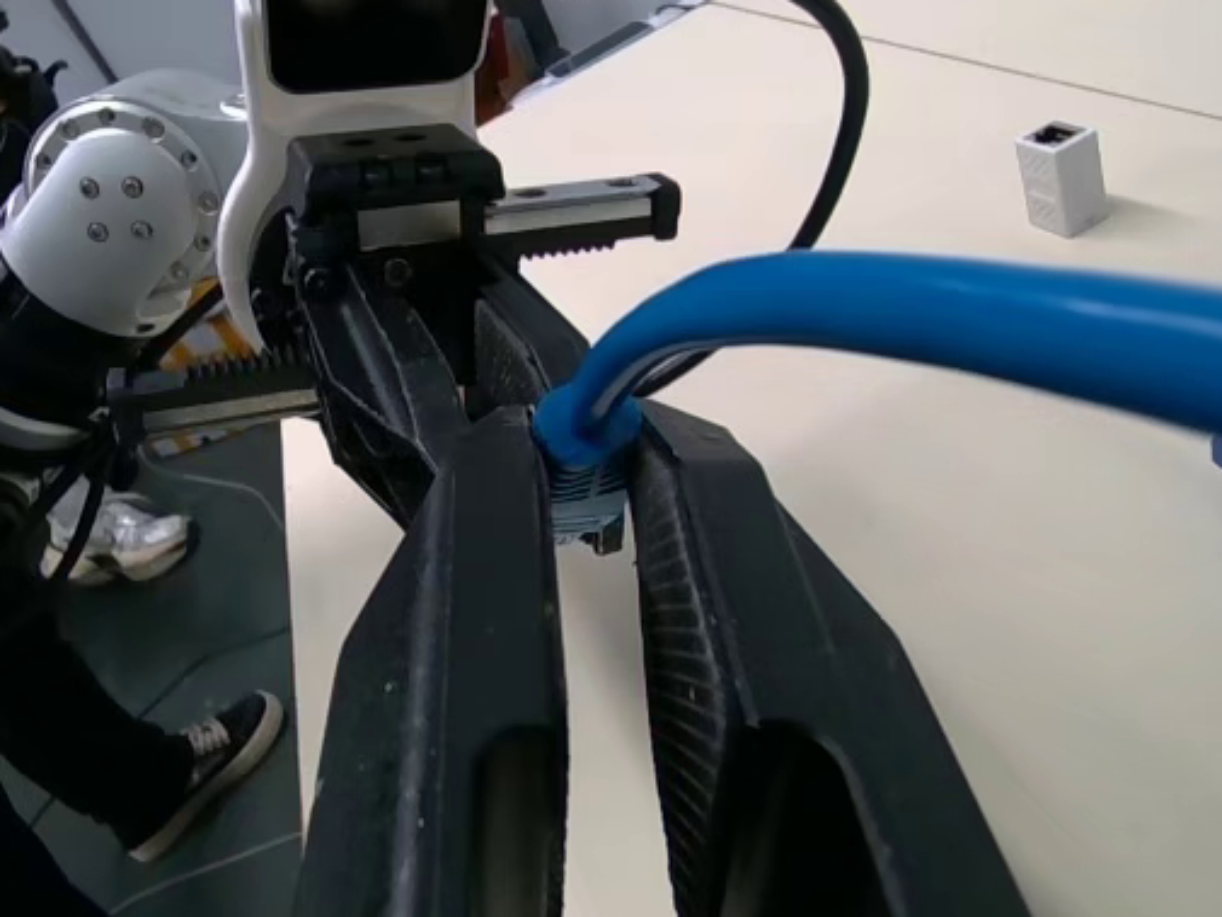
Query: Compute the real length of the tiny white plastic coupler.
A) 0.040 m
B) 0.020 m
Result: A
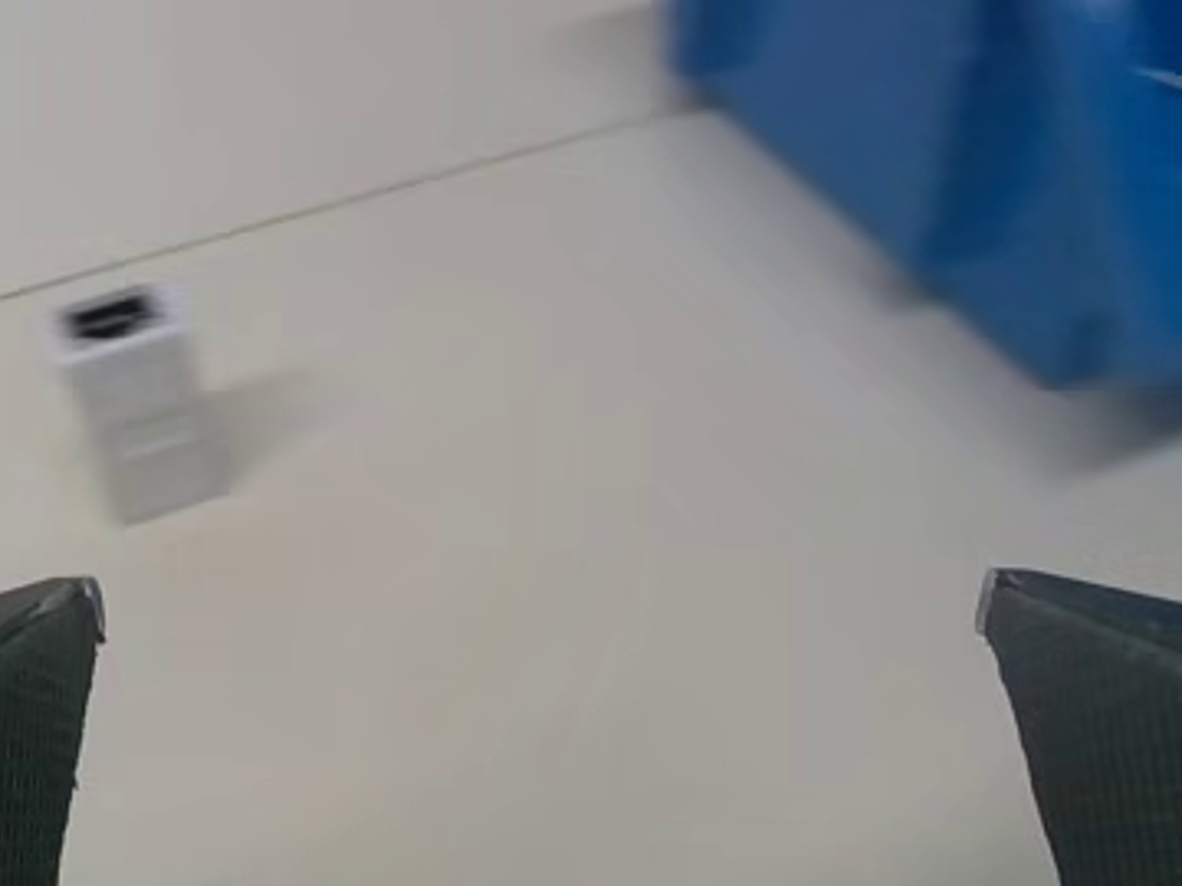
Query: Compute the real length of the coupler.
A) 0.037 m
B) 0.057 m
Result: A
